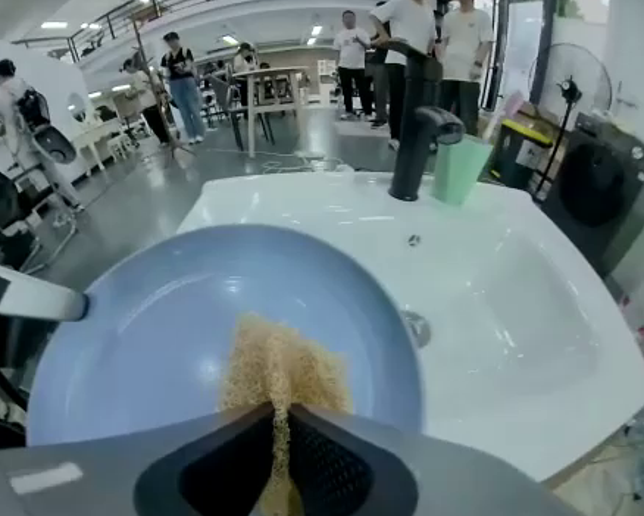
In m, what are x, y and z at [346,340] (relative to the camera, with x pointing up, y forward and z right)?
(-0.051, 0.133, 0.016)

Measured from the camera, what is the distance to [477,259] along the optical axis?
9.66 inches

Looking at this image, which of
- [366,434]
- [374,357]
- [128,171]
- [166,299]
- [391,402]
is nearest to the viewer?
[366,434]

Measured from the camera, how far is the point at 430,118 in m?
0.209

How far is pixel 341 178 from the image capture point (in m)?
0.350

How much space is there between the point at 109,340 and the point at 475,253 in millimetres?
379

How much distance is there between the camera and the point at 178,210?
1319 millimetres

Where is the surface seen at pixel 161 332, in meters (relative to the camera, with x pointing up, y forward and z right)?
(-0.054, 0.135, -0.122)

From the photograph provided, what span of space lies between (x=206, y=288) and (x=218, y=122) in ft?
13.188

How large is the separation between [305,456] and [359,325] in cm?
8.2

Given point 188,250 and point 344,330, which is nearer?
point 344,330

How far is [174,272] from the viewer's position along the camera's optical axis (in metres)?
0.163

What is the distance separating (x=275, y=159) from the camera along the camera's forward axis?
1888 millimetres

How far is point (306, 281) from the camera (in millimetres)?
165

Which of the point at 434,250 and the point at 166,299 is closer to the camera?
the point at 166,299

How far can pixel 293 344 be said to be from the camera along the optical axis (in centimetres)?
11.4

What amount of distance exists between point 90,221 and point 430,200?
7.754 feet

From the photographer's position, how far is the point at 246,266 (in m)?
0.176

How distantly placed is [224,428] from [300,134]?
2.842 meters

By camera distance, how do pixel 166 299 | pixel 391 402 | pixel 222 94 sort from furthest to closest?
pixel 222 94 → pixel 166 299 → pixel 391 402

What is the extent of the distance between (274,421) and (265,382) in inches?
0.78

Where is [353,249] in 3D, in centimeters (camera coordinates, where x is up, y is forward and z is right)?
(1.0, 25.9, 3.6)

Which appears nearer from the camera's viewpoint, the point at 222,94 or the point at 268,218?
the point at 268,218
